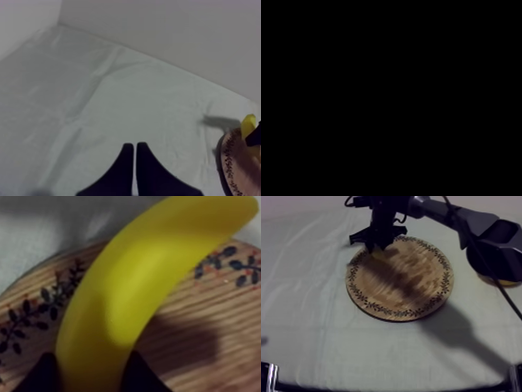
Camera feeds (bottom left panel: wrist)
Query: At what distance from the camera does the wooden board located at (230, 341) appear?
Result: 16.4 centimetres
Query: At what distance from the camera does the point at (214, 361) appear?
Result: 16.6 centimetres
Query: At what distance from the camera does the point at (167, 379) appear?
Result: 16.6 centimetres
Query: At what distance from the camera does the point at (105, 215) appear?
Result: 16.0 centimetres
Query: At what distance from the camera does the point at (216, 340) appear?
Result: 16.4 centimetres
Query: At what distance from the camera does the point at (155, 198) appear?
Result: 15.9 centimetres
